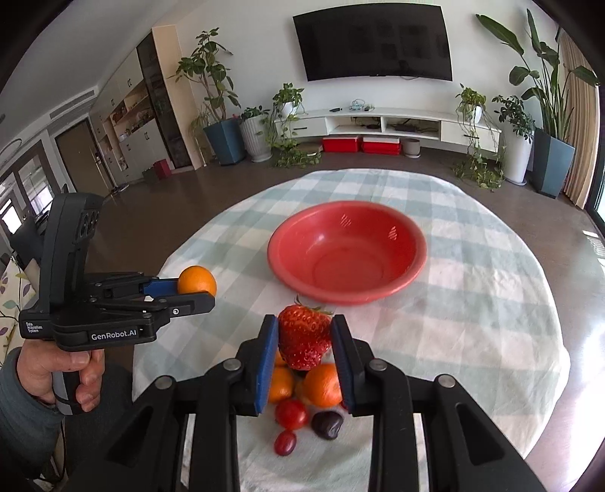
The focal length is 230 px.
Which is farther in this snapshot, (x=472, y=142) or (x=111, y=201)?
(x=111, y=201)

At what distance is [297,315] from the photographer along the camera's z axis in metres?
0.124

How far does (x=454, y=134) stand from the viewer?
1.308 metres

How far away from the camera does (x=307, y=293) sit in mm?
223

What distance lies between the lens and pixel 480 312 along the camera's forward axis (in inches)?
8.75

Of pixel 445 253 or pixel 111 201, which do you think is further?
pixel 111 201

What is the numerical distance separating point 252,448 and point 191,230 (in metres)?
1.673

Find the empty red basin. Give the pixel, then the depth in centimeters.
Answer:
(410, 231), 27.3 centimeters

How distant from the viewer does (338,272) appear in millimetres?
317

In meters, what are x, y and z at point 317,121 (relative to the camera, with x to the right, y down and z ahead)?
(0.125, -1.246, 1.767)

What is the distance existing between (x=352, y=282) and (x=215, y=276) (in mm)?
215

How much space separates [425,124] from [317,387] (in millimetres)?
2223

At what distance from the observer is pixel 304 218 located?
1.113 feet

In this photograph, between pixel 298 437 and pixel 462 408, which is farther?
pixel 298 437

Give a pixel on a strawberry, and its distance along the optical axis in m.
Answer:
(304, 336), 0.119 m

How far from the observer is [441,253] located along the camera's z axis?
30.5 cm

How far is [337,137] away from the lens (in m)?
1.940

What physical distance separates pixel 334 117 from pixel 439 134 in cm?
97.5

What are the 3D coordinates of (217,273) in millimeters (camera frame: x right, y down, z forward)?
(-139, 18, 360)
